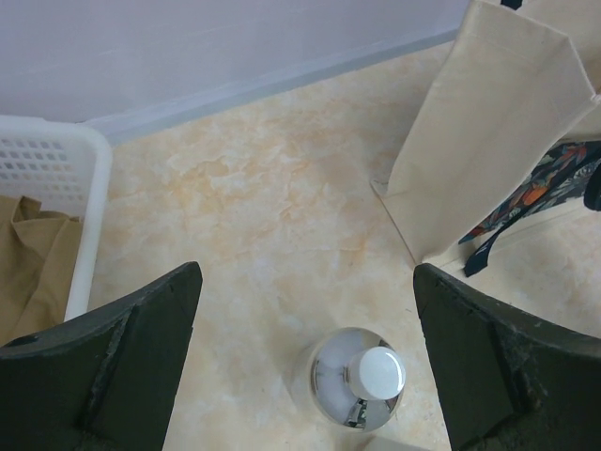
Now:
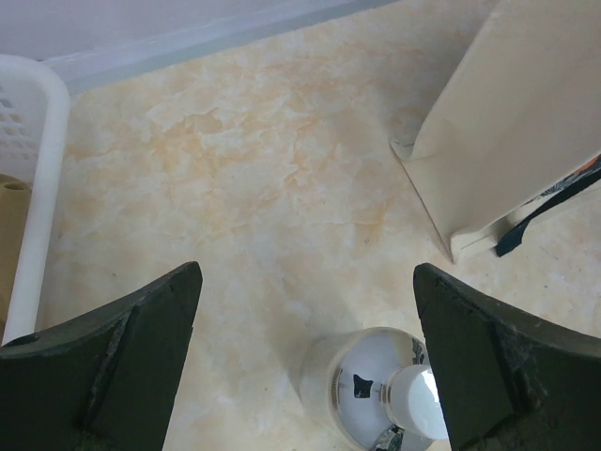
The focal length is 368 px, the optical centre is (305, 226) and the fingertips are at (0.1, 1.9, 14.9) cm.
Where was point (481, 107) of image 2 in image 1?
[437, 153]
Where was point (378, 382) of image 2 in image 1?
[342, 366]
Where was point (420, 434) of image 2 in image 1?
[372, 398]
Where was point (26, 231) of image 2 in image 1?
[79, 256]
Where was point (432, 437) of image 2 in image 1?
[380, 397]
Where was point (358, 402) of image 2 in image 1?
[331, 386]
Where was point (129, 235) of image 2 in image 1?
[150, 260]
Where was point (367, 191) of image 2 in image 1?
[351, 222]
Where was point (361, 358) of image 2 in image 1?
[333, 351]
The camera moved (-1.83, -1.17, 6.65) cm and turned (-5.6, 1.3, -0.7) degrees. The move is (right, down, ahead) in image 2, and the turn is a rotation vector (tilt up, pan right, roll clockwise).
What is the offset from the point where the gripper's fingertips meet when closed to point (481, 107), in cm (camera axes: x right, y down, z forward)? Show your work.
Match in image 1: (437, 153)
Lens distortion: small
With the camera's turn undone = (437, 153) rotated by (5.6, -1.3, 0.7) degrees = (432, 117)
Parallax in x = 432 − 481 = -49 px
Pixels from centre = 432 − 305 = 127 px
Depth = (focal length × move right − pixels from centre × move ahead) / parallax = (368 × (-1.83) − 127 × 6.65) / (-49) = (-673.44 − 844.55) / (-49) = -1517.99 / (-49) = 31.0 cm
Right of the camera ≈ 15.0 cm
Down from the camera ≈ -10.1 cm
Offset = (right, down, depth) − fingertips = (15.0, -10.1, 31.0) − (0.1, 1.9, 14.9) = (14.9, -12.0, 16.1) cm
If I closed now, would that point be between the fingertips? no
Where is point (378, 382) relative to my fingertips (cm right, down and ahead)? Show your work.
Match in image 1: (342, 366)
Lens distortion: small
With the camera's turn undone = (342, 366) rotated by (5.6, -1.3, 0.7) degrees = (331, 326)
Parallax in y = 326 − 382 = -56 px
Pixels from centre = 326 − 226 = 100 px
Depth = (focal length × move down − pixels from centre × move ahead) / parallax = (368 × (-1.17) − 100 × 6.65) / (-56) = (-430.56 − 665) / (-56) = -1095.56 / (-56) = 19.6 cm
Right of the camera = (x − centre x) × depth / focal length = (378 − 305) × 19.6 / 368 = 3.9 cm
Down from the camera = (y − centre y) × depth / focal length = (382 − 226) × 19.6 / 368 = 8.3 cm
Offset = (right, down, depth) − fingertips = (3.9, 8.3, 19.6) − (0.1, 1.9, 14.9) = (3.8, 6.4, 4.7) cm
If I closed now, would that point be between the fingertips? no
